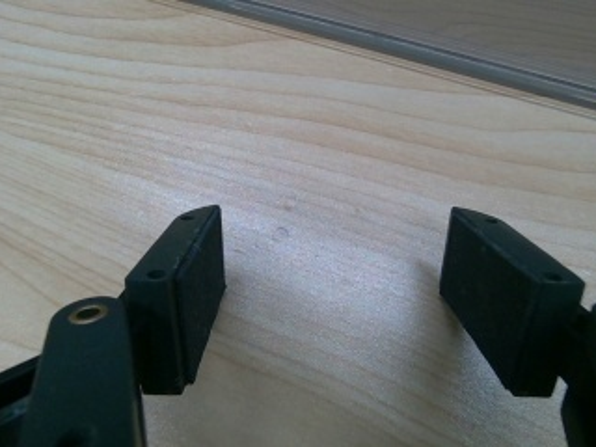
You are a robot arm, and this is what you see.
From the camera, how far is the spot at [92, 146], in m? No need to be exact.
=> 0.13 metres
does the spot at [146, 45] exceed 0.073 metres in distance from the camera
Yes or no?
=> yes
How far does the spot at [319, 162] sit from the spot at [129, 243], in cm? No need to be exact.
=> 6 centimetres
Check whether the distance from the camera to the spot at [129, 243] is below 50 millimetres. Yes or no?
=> no
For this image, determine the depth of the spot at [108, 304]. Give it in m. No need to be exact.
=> 0.06 metres
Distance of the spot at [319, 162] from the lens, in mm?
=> 128 millimetres
